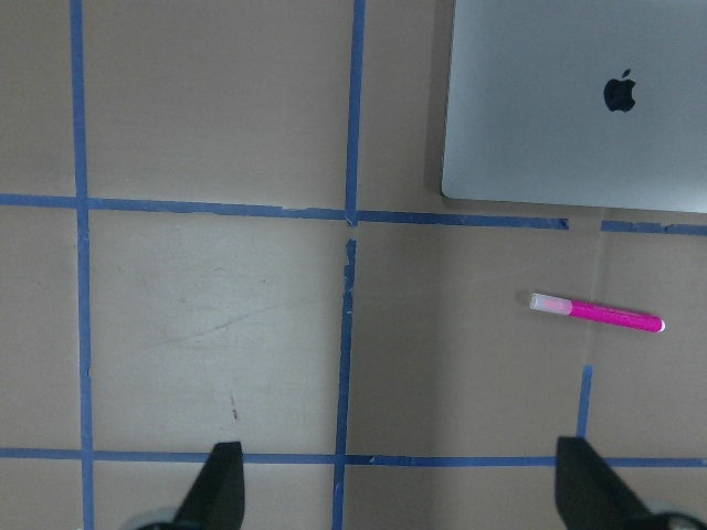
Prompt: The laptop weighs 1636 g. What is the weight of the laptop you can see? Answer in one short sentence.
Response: The laptop weighs 1636 g.

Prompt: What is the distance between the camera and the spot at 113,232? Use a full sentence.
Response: The distance between the camera and the spot at 113,232 comes out to 46.0 centimetres.

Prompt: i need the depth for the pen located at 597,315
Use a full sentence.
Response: The pen located at 597,315 appears at a camera distance of 48.5 centimetres.

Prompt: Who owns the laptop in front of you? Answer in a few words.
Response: Can't tell from the photo.

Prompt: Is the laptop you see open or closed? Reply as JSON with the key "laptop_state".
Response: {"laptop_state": "closed"}

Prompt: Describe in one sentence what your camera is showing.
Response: A silver laptop with an apple logo and a pink marker lie on a brownish surface marked with a grid of blue tape, with two dark gripper fingers at the bottom edge.

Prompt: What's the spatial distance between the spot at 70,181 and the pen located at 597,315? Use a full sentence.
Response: Between the spot at 70,181 and the pen located at 597,315, the distance is 49.8 centimetres.

